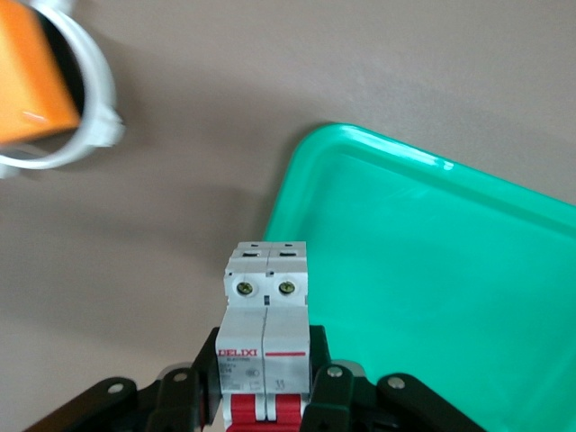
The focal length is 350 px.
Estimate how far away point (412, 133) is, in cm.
26.7
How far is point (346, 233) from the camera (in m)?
0.292
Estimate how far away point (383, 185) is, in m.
0.278
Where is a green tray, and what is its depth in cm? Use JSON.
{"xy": [443, 263], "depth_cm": 29.6}
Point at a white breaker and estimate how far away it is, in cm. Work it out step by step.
Location: (263, 342)
Edges: (217, 335), (308, 333)
Size in pixels = √((308 − 217)² + (335 − 333)²) = 91 px
Actual size ≈ 3.5 cm
Distance = focal length × actual size ÷ size in pixels = 350 × 3.5 ÷ 91 = 13.5 cm
